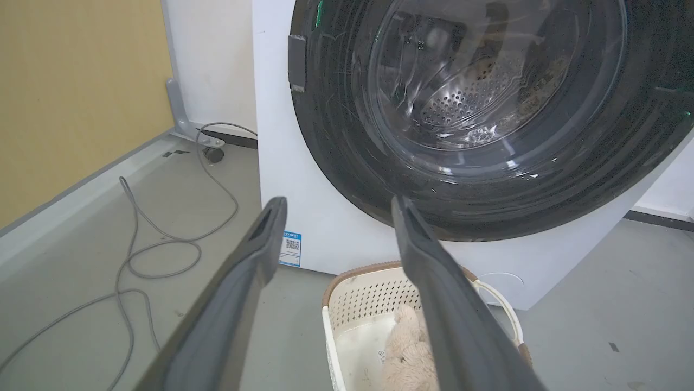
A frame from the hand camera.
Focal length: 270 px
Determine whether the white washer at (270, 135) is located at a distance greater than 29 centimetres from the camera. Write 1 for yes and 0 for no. 1
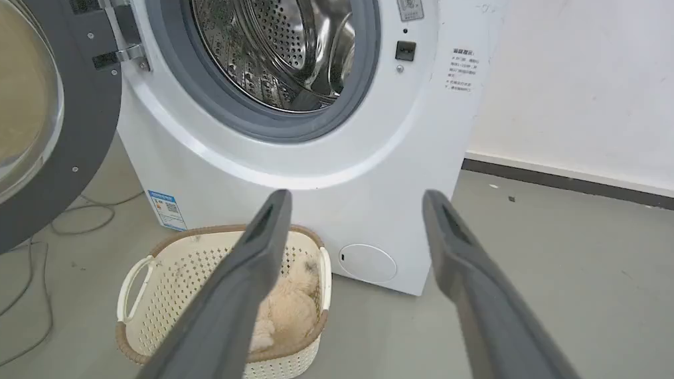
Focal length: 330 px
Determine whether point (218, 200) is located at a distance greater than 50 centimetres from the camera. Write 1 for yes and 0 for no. 1
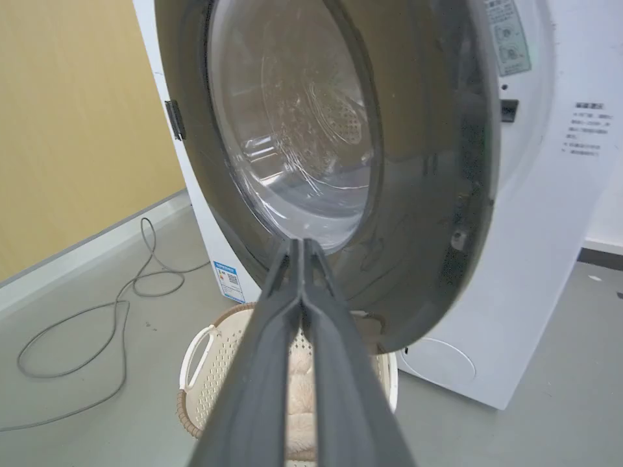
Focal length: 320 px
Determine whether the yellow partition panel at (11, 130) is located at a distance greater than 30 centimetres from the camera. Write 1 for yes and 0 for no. 1
